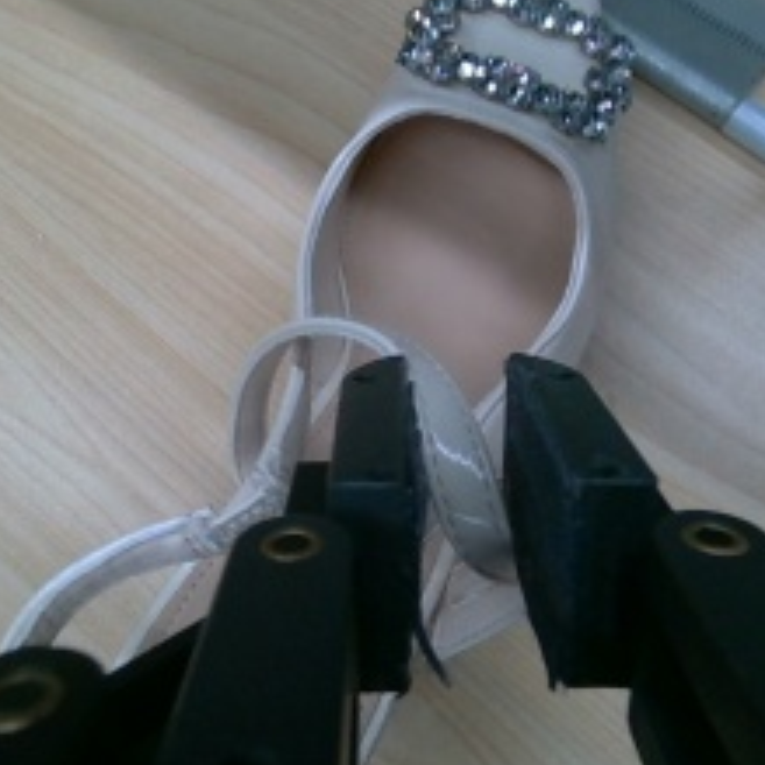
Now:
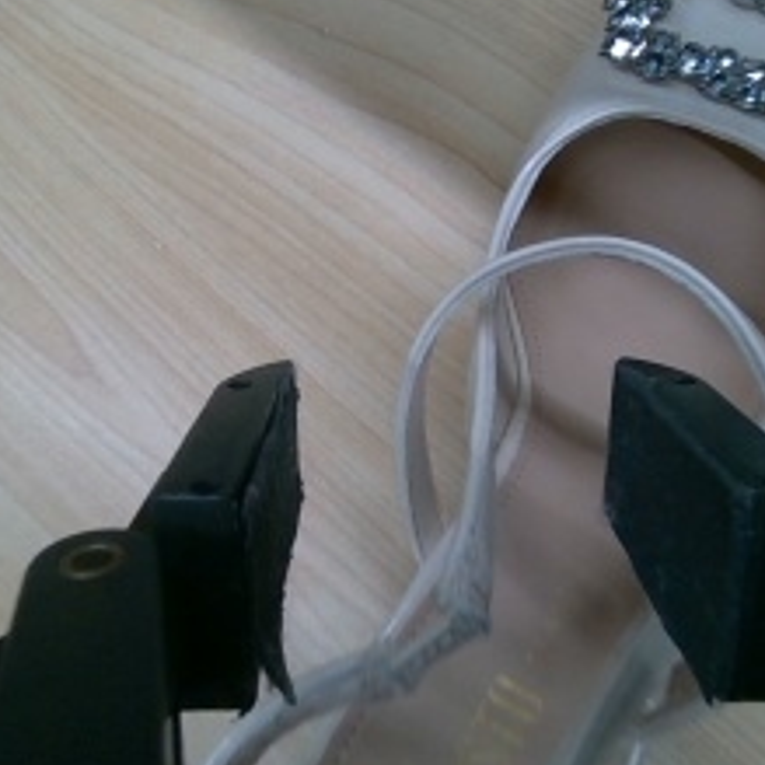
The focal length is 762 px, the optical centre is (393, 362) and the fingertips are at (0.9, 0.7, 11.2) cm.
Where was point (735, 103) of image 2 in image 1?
[505, 101]
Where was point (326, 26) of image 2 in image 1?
[193, 45]
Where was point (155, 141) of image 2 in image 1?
[38, 144]
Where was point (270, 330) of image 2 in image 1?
[139, 309]
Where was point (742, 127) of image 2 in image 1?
[513, 122]
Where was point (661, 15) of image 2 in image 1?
[452, 31]
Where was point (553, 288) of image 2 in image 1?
[380, 259]
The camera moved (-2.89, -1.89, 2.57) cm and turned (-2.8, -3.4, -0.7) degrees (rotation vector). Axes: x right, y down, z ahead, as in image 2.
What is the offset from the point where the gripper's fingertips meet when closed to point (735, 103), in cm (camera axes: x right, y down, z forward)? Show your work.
In image 1: (505, 101)
Lens distortion: small
Corrected for the turn = (505, 101) rotated by (2.8, 3.4, 0.7) degrees = (558, 57)
Shift in x = 558 - 735 = -177 px
Pixels from centre = 558 - 393 = 165 px
Depth = (focal length × move right - pixels from centre × move ahead) / shift = (762 × (-2.89) - 165 × 2.57) / (-177) = (-2202.18 - 424.05) / (-177) = -2626.23 / (-177) = 14.8 cm
Right of the camera = (x - centre x) × depth / focal length = (735 - 393) × 14.8 / 762 = 6.6 cm
Down from the camera = (y - centre y) × depth / focal length = (103 - 362) × 14.8 / 762 = -5.0 cm
Offset = (right, down, depth) - fingertips = (6.6, -5.0, 14.8) - (0.9, 0.7, 11.2) = (5.7, -5.7, 3.6) cm
If I closed now, would that point be between the fingertips? no
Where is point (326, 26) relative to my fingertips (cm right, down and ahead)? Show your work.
In image 1: (193, 45)
Lens distortion: small
Corrected for the turn = (193, 45) rotated by (2.8, 3.4, 0.7) degrees = (241, 3)
Shift in x = 241 - 326 = -85 px
Pixels from centre = 241 - 393 = -152 px
Depth = (focal length × move right - pixels from centre × move ahead) / shift = (762 × (-2.89) - (-152) × 2.57) / (-85) = (-2202.18 - (-390.64)) / (-85) = -1811.54 / (-85) = 21.3 cm
Right of the camera = (x - centre x) × depth / focal length = (326 - 393) × 21.3 / 762 = -1.9 cm
Down from the camera = (y - centre y) × depth / focal length = (26 - 362) × 21.3 / 762 = -9.4 cm
Offset = (right, down, depth) - fingertips = (-1.9, -9.4, 21.3) - (0.9, 0.7, 11.2) = (-2.8, -10.1, 10.1) cm
If I closed now, would that point be between the fingertips? no
